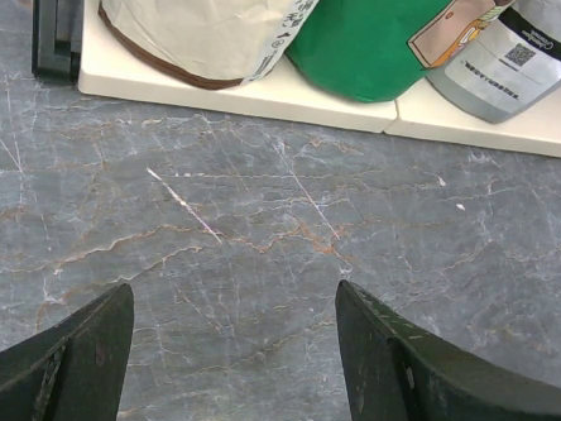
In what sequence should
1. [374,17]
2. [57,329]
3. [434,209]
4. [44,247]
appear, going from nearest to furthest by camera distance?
[57,329]
[44,247]
[374,17]
[434,209]

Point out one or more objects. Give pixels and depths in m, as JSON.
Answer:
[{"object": "shelf", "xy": [245, 101], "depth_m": 0.340}]

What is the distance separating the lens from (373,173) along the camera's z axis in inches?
15.45

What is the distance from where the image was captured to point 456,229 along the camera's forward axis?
40.8cm

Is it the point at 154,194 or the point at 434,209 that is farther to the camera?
the point at 434,209

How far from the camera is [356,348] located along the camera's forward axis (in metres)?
0.121

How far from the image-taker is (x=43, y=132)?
0.973ft

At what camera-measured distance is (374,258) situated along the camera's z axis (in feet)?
1.202

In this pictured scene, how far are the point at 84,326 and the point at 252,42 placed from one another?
210 mm

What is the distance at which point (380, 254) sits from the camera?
37.0cm

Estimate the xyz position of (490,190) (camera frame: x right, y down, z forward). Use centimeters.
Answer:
(17.9, -1.7, 44.0)

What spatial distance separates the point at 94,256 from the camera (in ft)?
0.934

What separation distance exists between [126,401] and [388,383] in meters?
0.213

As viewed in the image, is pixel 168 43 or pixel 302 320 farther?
pixel 302 320

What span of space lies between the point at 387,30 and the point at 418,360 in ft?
0.834

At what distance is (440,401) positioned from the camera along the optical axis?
0.236ft

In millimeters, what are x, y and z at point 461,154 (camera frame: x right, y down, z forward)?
(154, -47, 439)

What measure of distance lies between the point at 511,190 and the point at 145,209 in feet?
1.050
